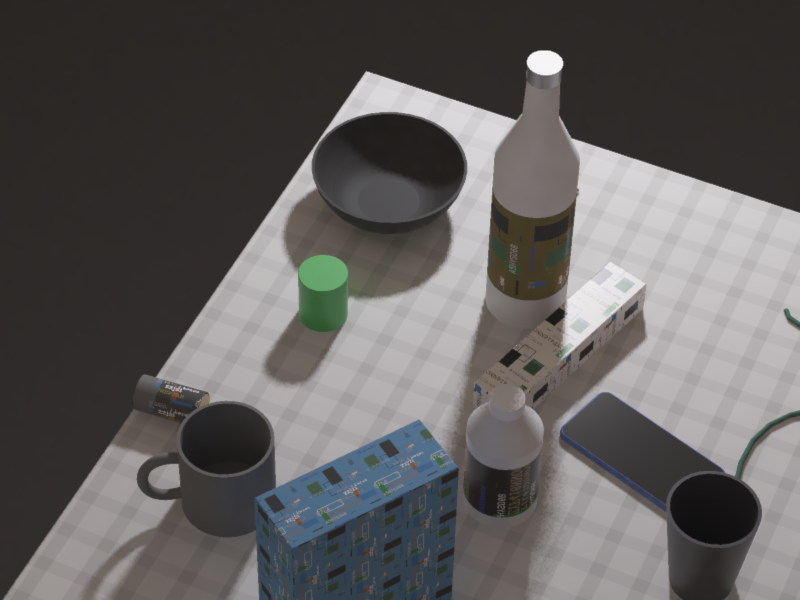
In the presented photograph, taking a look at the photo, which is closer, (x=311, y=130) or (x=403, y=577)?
(x=403, y=577)

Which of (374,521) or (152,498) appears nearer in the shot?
(374,521)

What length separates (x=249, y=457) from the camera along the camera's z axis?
2147 mm

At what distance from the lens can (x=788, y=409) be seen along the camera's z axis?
2212mm

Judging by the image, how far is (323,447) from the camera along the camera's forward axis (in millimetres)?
2174

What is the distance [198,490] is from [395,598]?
0.202 meters

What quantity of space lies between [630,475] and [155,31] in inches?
77.07

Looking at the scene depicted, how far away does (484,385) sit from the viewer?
217.9 cm

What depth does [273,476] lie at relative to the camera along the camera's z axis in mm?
2095

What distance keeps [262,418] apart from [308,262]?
0.211m

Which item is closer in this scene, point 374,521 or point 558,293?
point 374,521

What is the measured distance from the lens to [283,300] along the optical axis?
2.290 m

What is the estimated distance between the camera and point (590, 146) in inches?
95.80

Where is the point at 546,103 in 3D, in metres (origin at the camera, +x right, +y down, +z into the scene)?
(0.125, -0.168, 2.087)

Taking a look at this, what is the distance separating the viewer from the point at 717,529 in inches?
81.76

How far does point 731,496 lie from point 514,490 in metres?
0.184

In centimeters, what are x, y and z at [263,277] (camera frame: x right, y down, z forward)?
(-12.9, -2.1, 230.9)
